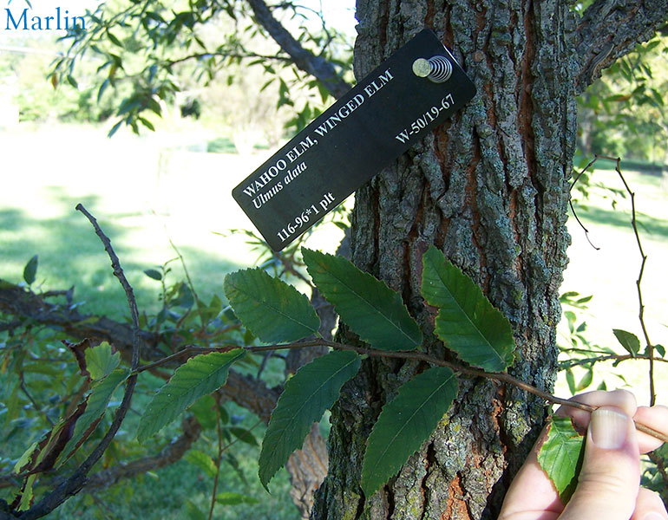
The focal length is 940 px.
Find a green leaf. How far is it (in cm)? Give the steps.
Location: (304, 406)
Endpoints: (258, 472), (343, 351)
Size in the image = √((343 - 258)² + (472 - 351)²) = 148 px
Actual size ≈ 5.0 cm
Depth = focal length · actual size / size in the image = 940 · 5.0 / 148 = 31.8 cm
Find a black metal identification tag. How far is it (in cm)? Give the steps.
Location: (355, 139)
Endpoints: (252, 222), (454, 59)
Size in the image = √((454 - 252)² + (222 - 59)²) = 260 px
Actual size ≈ 9.4 cm
Depth = focal length · actual size / size in the image = 940 · 9.4 / 260 = 34.0 cm
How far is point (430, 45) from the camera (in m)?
0.328
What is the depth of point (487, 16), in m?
0.326
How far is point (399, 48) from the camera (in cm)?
33.3
